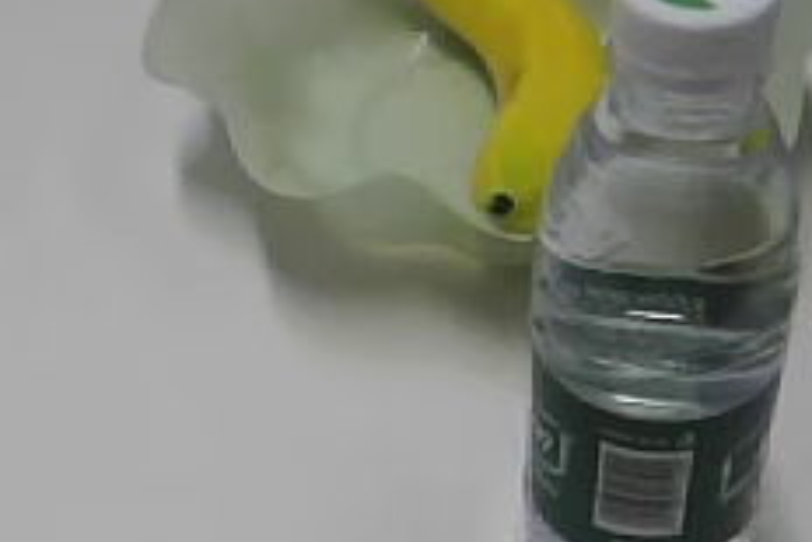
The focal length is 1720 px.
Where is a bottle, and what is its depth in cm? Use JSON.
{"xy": [666, 232], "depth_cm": 34.8}
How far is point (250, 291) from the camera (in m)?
0.525
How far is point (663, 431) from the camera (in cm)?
37.8
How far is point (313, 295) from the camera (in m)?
0.522
